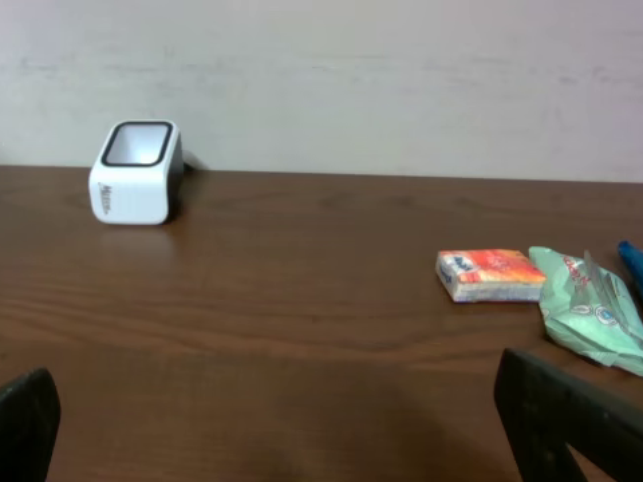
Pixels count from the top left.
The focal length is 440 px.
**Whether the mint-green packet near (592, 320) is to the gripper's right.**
yes

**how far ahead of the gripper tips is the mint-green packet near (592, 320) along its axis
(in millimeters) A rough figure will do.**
185 mm

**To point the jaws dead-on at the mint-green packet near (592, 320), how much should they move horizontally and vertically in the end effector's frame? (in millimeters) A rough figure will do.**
232 mm right, then 109 mm down

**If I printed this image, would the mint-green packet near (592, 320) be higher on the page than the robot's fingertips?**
yes

